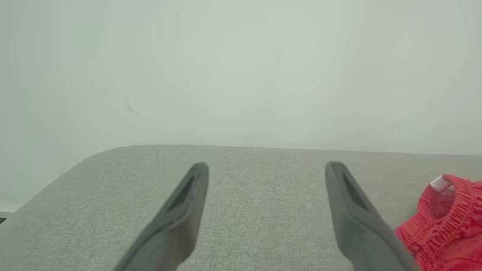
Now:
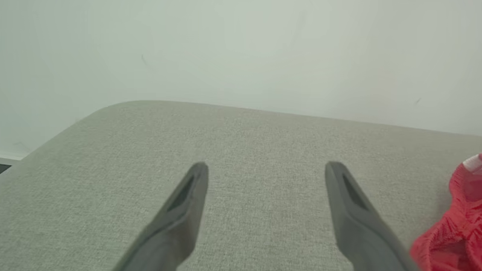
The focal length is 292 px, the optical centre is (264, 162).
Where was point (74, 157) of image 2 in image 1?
[61, 213]
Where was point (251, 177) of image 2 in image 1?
[236, 220]
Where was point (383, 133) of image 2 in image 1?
[361, 162]
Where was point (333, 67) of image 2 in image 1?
[310, 100]
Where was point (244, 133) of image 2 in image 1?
[227, 174]
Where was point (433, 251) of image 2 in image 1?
hidden
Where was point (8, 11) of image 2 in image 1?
out of view
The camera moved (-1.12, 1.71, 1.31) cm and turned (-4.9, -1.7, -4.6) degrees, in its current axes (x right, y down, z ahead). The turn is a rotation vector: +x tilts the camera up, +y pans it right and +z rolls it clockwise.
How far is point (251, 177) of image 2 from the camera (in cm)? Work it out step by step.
Same point in image 1: (236, 220)
Lens distortion: small
With the camera's turn undone = (236, 220) rotated by (4.9, 1.7, 4.6) degrees = (242, 192)
Disparity in y = 192 - 177 = 15 px
Pixels from centre = 192 - 162 = 30 px
Depth = (focal length * move down - pixels from centre * move ahead) / disparity = (292 * 1.71 - 30 * 1.31) / 15 = (499.32 - 39.3) / 15 = 460.02 / 15 = 30.7 cm
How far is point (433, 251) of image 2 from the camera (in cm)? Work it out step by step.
Same point in image 1: hidden, so can't triangulate
Depth: about 22.5 cm
